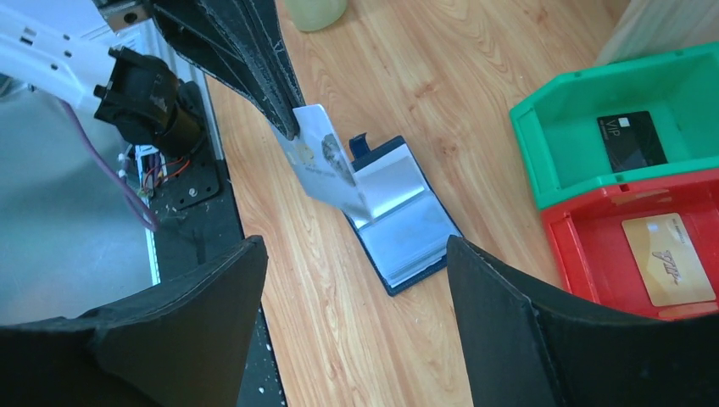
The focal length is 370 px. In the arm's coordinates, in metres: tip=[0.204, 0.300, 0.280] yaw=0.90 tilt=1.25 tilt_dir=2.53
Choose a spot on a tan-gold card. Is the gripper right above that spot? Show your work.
Tan-gold card: pixel (672, 271)
Where the gripper would land: (394, 304)
Error right in the image ≈ 0.270 m
Error up in the image ≈ 0.024 m
Image right, in the arm's axes = (cos(yaw), sin(yaw)) = (cos(0.90), sin(0.90)) = (0.622, 0.783)
Image up, in the arm's axes = (-sin(yaw), cos(yaw)) = (-0.783, 0.622)
Move = error right × image right + error up × image up = 0.270 × (0.622, 0.783) + 0.024 × (-0.783, 0.622) = (0.149, 0.226) m
Target = tip + move = (0.204, 0.300) + (0.149, 0.226) = (0.353, 0.526) m
Distance to move = √(0.149² + 0.226²) = 0.271 m
Lined up (within 0.02 m)? 0.271 ≥ 0.02, so no
